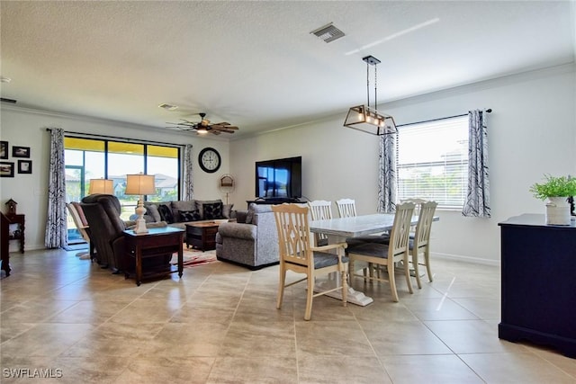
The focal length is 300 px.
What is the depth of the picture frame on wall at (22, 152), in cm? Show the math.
Endpoints: (12, 151), (30, 152)
Physical span ≈ 34.8 cm
Span in the image = sqrt((30 - 12)^2 + (152 - 151)^2) = 18 px
Distance = focal length * physical span / span in the image = 300 * 34.8 / 18 = 580.0 cm
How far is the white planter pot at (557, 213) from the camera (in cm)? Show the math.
Endpoints: (558, 196), (558, 225)
Physical span ≈ 19.8 cm
Span in the image = 225 - 196 = 29 px
Distance = focal length * physical span / span in the image = 300 * 19.8 / 29 = 204.8 cm
